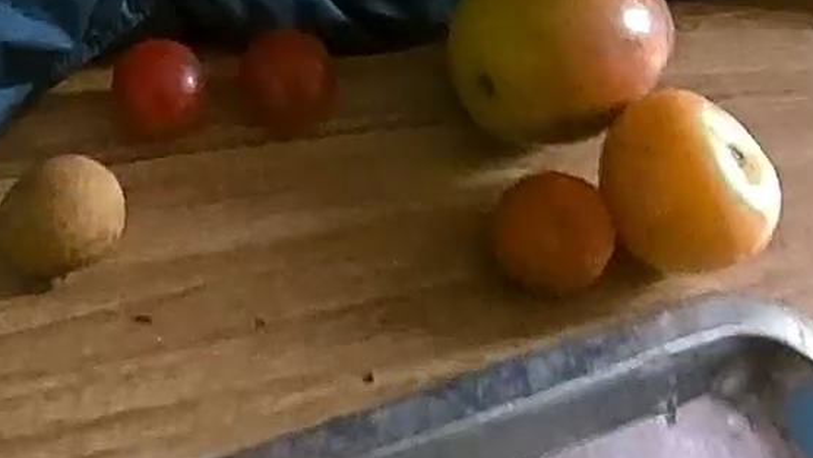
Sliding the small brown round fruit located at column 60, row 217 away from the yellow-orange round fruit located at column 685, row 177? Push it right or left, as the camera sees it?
left
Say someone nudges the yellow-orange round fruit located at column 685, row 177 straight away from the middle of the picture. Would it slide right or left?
right
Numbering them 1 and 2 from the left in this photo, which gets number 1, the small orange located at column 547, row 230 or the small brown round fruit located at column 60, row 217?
the small brown round fruit
